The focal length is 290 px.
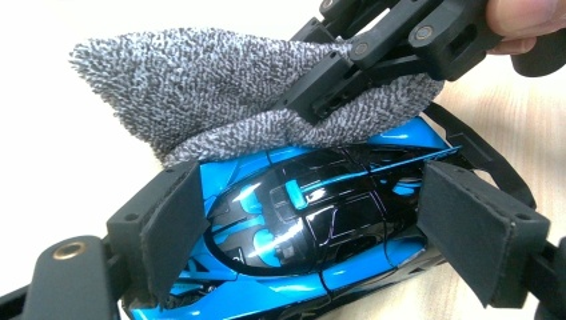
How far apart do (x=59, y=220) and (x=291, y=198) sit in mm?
101

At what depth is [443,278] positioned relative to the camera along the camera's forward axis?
118 mm

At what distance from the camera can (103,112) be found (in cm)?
16.4

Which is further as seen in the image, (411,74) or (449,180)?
(411,74)

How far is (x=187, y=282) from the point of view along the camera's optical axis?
8.8cm

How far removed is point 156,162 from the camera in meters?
0.145

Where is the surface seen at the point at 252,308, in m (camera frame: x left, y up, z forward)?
(0.009, -0.042, 0.082)

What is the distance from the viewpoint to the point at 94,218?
123 mm

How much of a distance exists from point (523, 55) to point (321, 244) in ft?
0.467

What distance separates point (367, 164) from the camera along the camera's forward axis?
0.107 m

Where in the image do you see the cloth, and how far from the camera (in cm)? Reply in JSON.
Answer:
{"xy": [220, 86], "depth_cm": 11.0}

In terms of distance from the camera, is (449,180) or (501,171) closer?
(449,180)

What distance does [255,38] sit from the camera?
11.8 cm

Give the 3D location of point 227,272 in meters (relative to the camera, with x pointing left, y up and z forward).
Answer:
(0.017, -0.035, 0.089)

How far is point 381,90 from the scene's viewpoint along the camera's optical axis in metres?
0.113

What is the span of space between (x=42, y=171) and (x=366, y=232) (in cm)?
14.8

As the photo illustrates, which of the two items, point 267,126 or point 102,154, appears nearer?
point 267,126

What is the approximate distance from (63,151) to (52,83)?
6.2cm
